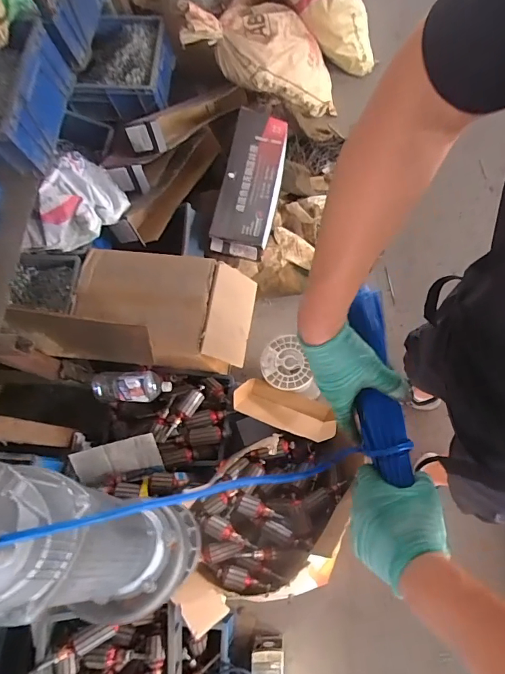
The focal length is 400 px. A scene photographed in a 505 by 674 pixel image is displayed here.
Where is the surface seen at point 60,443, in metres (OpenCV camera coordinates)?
(-0.544, 0.334, 1.290)

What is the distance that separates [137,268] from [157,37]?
3.251ft

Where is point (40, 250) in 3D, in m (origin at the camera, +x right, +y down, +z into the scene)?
(-0.602, -0.240, 1.378)

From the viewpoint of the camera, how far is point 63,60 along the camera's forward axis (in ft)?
4.117

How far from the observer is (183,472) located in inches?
50.30

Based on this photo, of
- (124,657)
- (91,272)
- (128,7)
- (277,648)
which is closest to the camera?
(124,657)

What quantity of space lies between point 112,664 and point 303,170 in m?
1.680

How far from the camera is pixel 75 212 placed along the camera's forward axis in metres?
1.328

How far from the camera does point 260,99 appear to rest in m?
1.774

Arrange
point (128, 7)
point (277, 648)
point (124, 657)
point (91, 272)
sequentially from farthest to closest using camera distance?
1. point (128, 7)
2. point (91, 272)
3. point (277, 648)
4. point (124, 657)

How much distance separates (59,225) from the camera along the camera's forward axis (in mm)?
1316

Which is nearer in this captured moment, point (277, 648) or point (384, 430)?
point (384, 430)

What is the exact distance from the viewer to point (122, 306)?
4.317 ft

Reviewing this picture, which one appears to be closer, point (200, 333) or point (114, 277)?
point (200, 333)

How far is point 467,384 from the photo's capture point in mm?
405

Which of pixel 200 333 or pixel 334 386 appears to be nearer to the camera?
pixel 334 386

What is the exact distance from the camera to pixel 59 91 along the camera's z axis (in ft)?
3.955

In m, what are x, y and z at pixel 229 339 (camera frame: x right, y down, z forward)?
(-0.052, 0.022, 1.270)

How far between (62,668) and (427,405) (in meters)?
1.258

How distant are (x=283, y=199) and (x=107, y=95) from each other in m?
0.751

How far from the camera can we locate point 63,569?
385mm

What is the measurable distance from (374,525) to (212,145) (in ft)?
5.332

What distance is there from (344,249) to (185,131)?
150.8 cm
